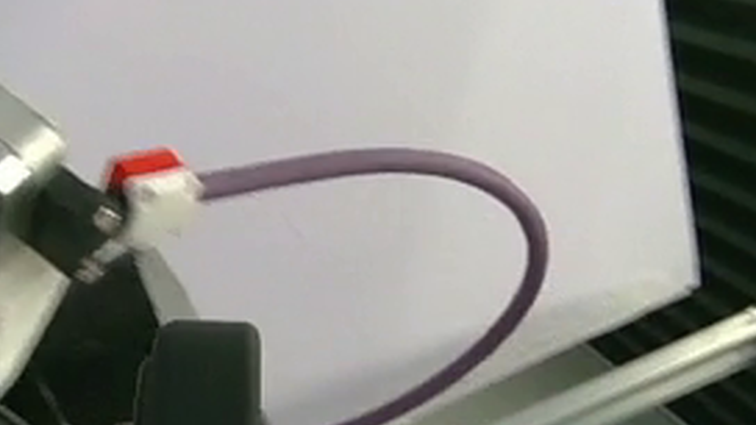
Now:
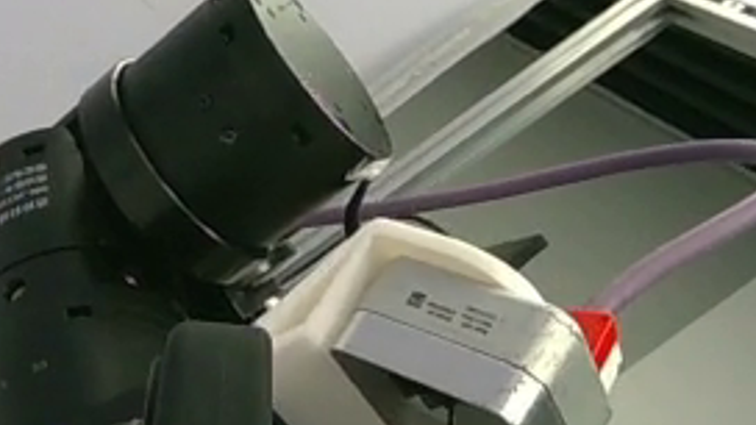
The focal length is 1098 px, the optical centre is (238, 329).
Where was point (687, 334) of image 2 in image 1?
out of view
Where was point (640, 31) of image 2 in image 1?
[738, 356]
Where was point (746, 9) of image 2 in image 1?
out of view
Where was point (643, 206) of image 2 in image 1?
out of view
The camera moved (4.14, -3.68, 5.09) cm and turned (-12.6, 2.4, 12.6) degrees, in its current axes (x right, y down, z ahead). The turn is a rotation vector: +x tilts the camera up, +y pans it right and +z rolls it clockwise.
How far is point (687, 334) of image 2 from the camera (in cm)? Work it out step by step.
Match in image 1: out of view, so can't triangulate
Estimated depth: about 279.1 cm
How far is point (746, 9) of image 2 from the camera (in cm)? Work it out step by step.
Match in image 1: out of view, so can't triangulate
Estimated depth: about 82.6 cm
